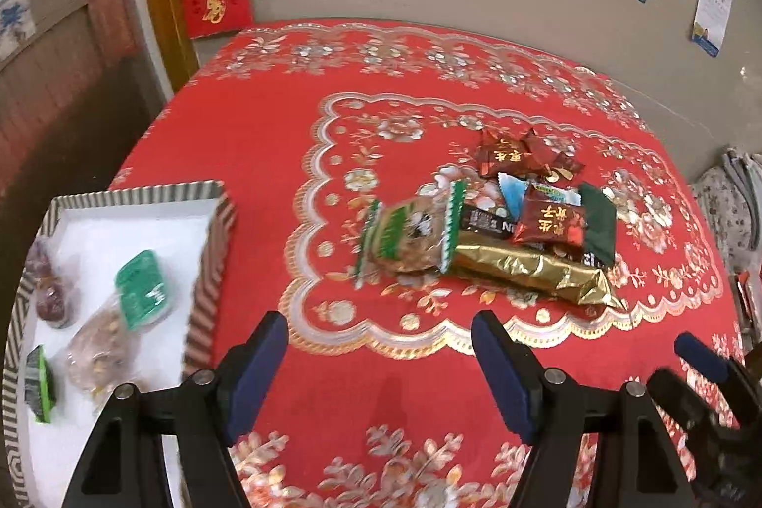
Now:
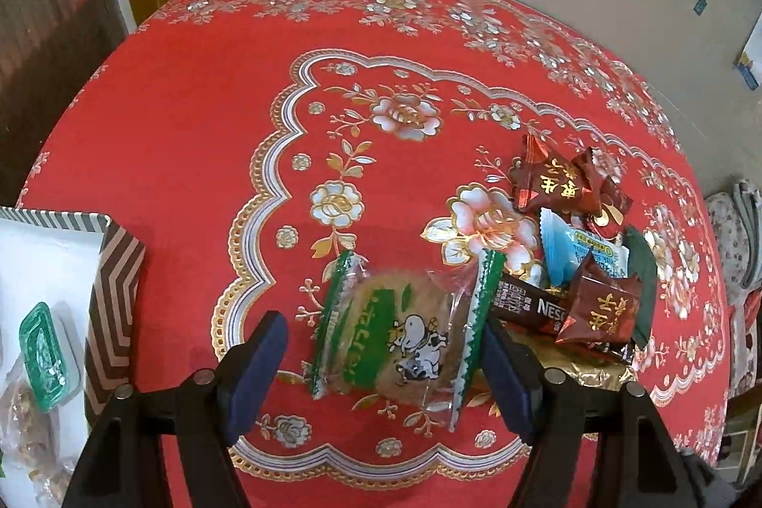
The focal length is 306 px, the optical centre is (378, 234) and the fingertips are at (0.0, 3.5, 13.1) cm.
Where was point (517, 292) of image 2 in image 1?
[485, 217]
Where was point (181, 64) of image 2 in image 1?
[236, 108]
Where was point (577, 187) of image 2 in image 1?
[520, 153]
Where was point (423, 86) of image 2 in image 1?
[409, 110]
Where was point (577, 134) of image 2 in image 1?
[532, 127]
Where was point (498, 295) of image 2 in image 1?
[471, 217]
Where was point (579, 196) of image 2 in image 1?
[524, 159]
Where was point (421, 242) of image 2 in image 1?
[417, 196]
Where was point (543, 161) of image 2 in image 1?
[495, 142]
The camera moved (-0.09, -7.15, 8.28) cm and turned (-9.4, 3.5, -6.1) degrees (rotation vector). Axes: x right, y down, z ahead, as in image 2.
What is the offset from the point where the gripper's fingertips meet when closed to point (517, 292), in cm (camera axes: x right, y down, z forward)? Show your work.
Match in image 1: (485, 217)
Lens distortion: small
Without the rotation = (485, 217) rotated by (9.4, -3.5, 6.1) degrees = (470, 177)
Disparity in y = 177 - 292 = -115 px
Pixels from centre = 177 - 234 = -57 px
Depth = (focal length * move down - pixels from centre * move ahead) / disparity = (306 * (-7.15) - (-57) * 8.28) / (-115) = (-2187.9 - (-471.96)) / (-115) = -1715.94 / (-115) = 14.9 cm
Right of the camera ≈ 7.4 cm
Down from the camera ≈ 3.1 cm
From the fingertips = (right, down, depth) - fingertips = (7.4, 3.1, 14.9) - (0.0, 3.5, 13.1) = (7.4, -0.4, 1.8) cm
If I closed now, would that point be between the fingertips? no
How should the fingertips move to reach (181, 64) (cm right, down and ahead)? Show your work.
Match in image 1: (236, 108)
Lens distortion: too large to triangulate
Estimated depth ≈ 18.2 cm
Right of the camera ≈ -16.1 cm
Down from the camera ≈ -13.8 cm
From the fingertips = (right, down, depth) - fingertips = (-16.1, -13.8, 18.2) - (0.0, 3.5, 13.1) = (-16.1, -17.3, 5.1) cm
If I closed now, would that point be between the fingertips? no
